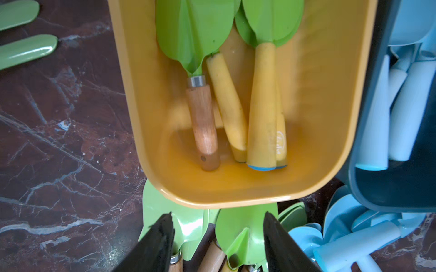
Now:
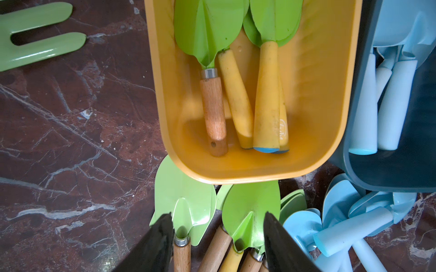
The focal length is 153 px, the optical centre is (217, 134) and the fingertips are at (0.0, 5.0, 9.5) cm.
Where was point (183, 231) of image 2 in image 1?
[174, 247]
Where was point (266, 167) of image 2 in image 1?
[262, 185]
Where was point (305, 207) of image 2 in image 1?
[304, 221]
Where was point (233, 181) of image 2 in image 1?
[223, 205]
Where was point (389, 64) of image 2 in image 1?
[404, 65]
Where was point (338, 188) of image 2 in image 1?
[341, 202]
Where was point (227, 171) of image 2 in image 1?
[218, 192]
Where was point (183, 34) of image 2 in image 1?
[165, 36]
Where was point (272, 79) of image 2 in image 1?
[268, 88]
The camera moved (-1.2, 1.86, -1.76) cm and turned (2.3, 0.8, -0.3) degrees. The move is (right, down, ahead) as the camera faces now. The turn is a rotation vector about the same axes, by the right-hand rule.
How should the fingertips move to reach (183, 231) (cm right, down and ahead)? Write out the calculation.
Match in image 1: (174, 247)
Lens distortion: small
Corrected for the turn = (174, 247) rotated by (-2.3, -0.8, 0.3) degrees = (170, 257)
Shift in y = 257 − 231 = 26 px
Pixels from centre = 257 − 134 = 123 px
Depth = (focal length × move down − pixels from centre × move ahead) ÷ shift = (153 × 1.86 − 123 × (-1.76)) ÷ 26 = (284.58 − (-216.48)) ÷ 26 = 501.06 ÷ 26 = 19.3 cm
Right of the camera ≈ -4.2 cm
Down from the camera ≈ 11.5 cm
Offset = (right, down, depth) − fingertips = (-4.2, 11.5, 19.3) − (0.0, 5.0, 9.5) = (-4.2, 6.5, 9.8) cm
Between the fingers? no
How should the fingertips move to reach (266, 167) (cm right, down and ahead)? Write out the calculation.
Match in image 1: (262, 185)
Lens distortion: small
Corrected for the turn = (262, 185) rotated by (-2.3, -0.8, 0.3) degrees = (260, 192)
Shift in y = 192 − 167 = 25 px
Pixels from centre = 192 − 134 = 58 px
Depth = (focal length × move down − pixels from centre × move ahead) ÷ shift = (153 × 1.86 − 58 × (-1.76)) ÷ 25 = (284.58 − (-102.08)) ÷ 25 = 386.66 ÷ 25 = 15.5 cm
Right of the camera ≈ 5.0 cm
Down from the camera ≈ 3.1 cm
Offset = (right, down, depth) − fingertips = (5.0, 3.1, 15.5) − (0.0, 5.0, 9.5) = (5.0, -1.9, 6.0) cm
Between the fingers? no
